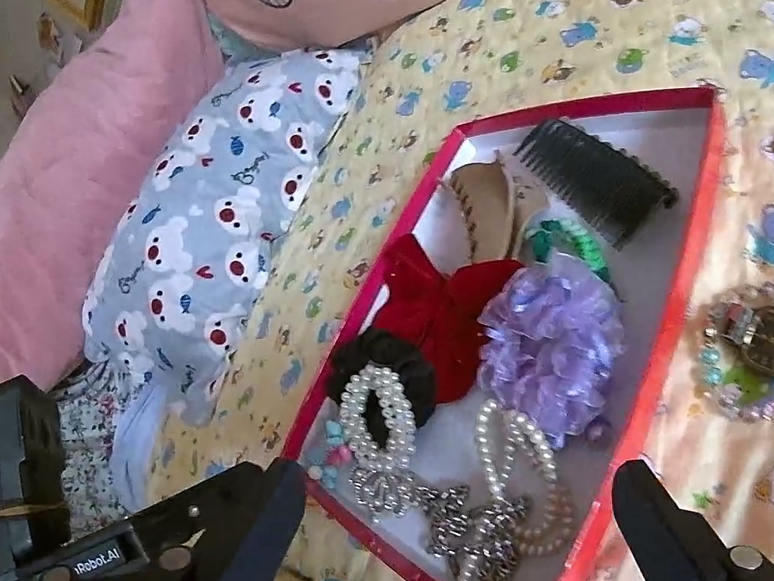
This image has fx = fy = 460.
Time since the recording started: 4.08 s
<question>With the gripper opened to 5 inches, will the purple flower at (x=550, y=350) fit between the fingers? (yes/no)</question>
<answer>Yes</answer>
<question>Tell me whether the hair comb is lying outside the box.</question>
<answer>No, the comb is inside the box.</answer>
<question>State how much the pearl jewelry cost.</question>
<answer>Can't tell from the photo.</answer>
<question>Give me the depth of the black comb at (x=596, y=176). Tell me briefly.</question>
<answer>Its depth is about 10.0 inches.</answer>
<question>Can you tell how far the red-rimmed box at (x=686, y=274) is from the camera? Tell me briefly.</question>
<answer>Looks like 7.1 inches.</answer>
<question>In the actual world, the red-rimmed box at (x=686, y=274) is how far from the pearl scrunchie at (x=373, y=416)? Tell me briefly.</question>
<answer>Looks like 7.2 inches.</answer>
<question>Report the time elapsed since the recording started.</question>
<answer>The time elapsed since the recording started is 4.08 s.</answer>
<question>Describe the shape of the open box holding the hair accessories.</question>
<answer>The box is rectangular.</answer>
